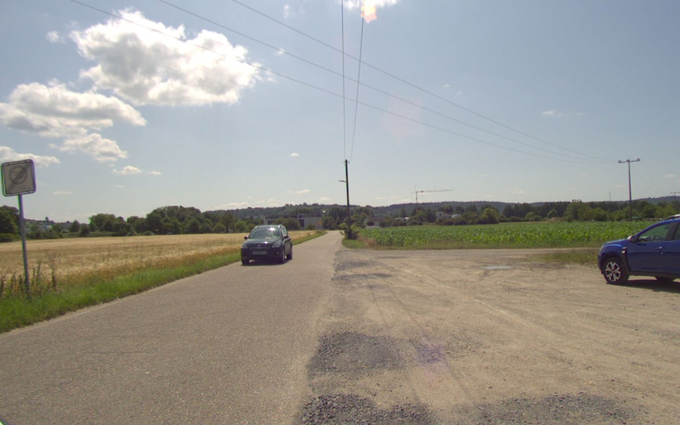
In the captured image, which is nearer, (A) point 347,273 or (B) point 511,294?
(B) point 511,294

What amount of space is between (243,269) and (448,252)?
11.3m

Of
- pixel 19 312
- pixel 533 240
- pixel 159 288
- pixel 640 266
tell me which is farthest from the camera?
pixel 533 240

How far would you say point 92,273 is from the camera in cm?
1255

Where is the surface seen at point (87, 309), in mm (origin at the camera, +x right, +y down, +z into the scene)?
(-4867, 1831, 8896)

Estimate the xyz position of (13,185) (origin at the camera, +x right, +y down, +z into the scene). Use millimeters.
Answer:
(-6500, -519, 9299)

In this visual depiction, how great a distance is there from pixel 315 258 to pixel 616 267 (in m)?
14.1

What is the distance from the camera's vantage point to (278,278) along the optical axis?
1347cm

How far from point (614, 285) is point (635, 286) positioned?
49 cm

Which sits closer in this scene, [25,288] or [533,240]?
[25,288]

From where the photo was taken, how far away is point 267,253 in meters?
19.4

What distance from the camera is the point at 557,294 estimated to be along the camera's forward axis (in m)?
8.94

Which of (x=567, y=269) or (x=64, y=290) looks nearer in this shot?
(x=64, y=290)

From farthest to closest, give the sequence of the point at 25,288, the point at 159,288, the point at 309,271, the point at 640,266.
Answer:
the point at 309,271 → the point at 159,288 → the point at 640,266 → the point at 25,288

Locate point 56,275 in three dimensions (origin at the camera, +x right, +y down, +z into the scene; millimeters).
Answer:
(-7217, 1566, 11801)

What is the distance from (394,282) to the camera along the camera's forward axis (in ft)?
39.7

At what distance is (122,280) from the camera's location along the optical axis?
12652 mm

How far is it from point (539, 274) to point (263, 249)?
1108cm

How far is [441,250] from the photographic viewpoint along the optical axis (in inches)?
968

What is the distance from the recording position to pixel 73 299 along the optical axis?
8871mm

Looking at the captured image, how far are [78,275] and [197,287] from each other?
10.6ft

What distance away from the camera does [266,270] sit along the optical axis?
1633 centimetres

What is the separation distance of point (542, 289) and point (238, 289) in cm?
722
